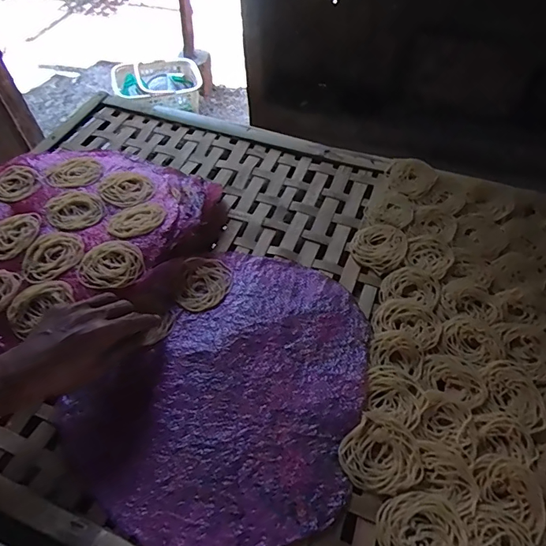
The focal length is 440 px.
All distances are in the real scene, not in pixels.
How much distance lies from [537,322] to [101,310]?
0.483 m

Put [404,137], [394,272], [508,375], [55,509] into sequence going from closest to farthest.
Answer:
[55,509] → [508,375] → [394,272] → [404,137]

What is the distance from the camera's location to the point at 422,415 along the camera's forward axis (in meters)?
0.450

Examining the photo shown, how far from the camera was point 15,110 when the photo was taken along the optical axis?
1.159 meters

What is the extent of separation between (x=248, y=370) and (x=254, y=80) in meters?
0.738

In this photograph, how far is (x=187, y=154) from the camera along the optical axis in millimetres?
702

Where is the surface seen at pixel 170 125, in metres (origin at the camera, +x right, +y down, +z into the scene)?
(-0.171, -0.248, 0.737)

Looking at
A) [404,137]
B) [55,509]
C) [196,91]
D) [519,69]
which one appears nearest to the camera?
[55,509]

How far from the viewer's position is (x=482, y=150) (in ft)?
3.238

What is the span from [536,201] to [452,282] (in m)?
0.191

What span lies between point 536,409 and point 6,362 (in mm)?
520

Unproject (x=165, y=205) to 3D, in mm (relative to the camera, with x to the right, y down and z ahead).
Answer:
(-143, -89, 582)

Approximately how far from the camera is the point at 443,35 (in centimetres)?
88.5

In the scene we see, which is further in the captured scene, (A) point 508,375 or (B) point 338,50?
(B) point 338,50

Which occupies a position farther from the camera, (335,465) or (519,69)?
(519,69)

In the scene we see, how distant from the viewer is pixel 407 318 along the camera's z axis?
20.51 inches

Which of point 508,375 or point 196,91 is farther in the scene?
point 196,91

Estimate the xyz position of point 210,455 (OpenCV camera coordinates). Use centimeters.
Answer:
(-6.2, 18.0, 43.3)

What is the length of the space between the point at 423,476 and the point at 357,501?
0.067 meters

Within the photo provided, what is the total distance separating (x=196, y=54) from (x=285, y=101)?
141.8 centimetres

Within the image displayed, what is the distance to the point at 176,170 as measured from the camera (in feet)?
2.215

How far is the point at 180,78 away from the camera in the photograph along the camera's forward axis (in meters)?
2.092

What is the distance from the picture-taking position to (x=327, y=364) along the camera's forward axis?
490mm
